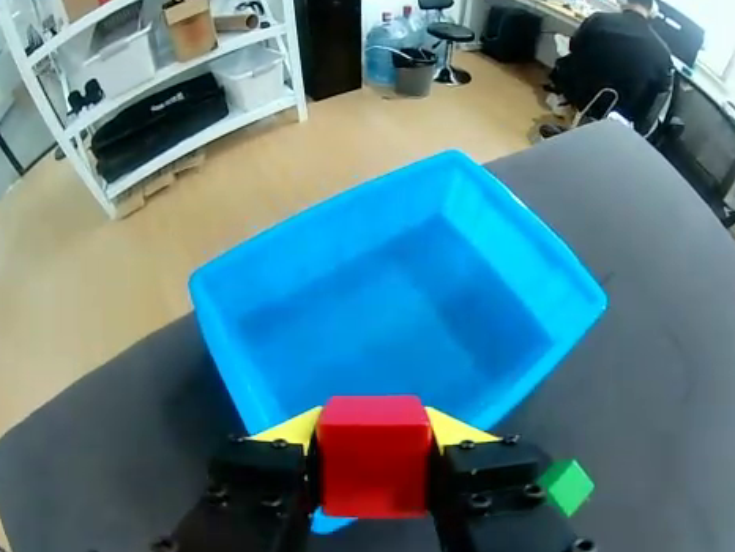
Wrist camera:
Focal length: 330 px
Given the red cube located at [374, 456] and the surface at [357, 319], return the one farther from the camera. -> the surface at [357, 319]
Given the surface at [358, 100] and the surface at [235, 475], return the one farther from the camera. -> the surface at [358, 100]
Given the surface at [387, 477] and the surface at [440, 70], return the one farther from the camera. -> the surface at [440, 70]
Given the surface at [442, 384] and the surface at [486, 29], return the one farther from the camera. -> the surface at [486, 29]
